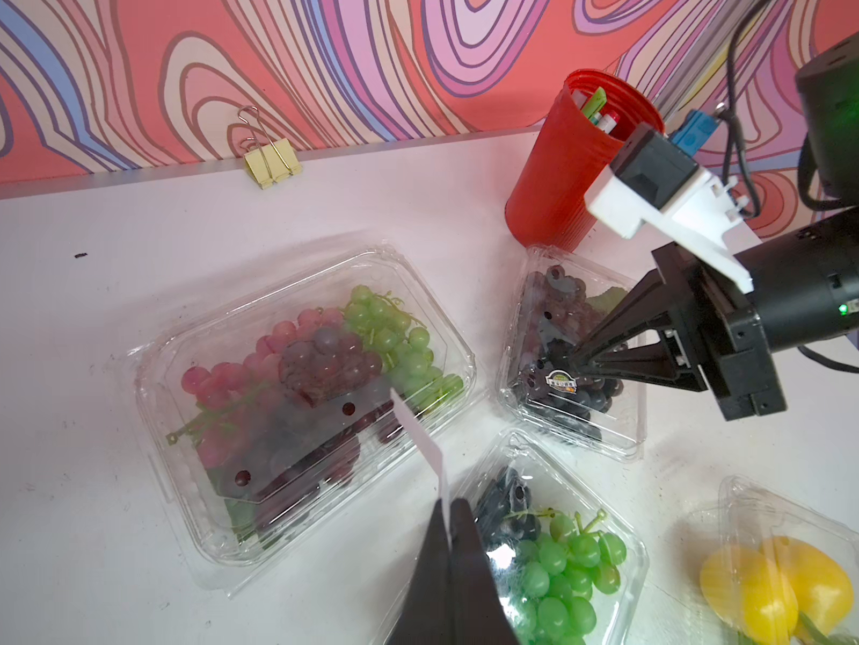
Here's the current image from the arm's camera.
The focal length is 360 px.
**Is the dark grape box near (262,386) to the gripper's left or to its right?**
Left.

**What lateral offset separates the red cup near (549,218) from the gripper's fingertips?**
Right 11.3 cm.

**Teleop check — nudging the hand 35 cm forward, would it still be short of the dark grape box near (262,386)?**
No.

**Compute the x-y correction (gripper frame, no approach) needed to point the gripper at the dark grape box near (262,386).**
Left 13.3 cm / down 6.9 cm.

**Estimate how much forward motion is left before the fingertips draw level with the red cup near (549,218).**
~34.9 cm.

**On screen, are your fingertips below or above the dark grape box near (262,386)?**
Below.

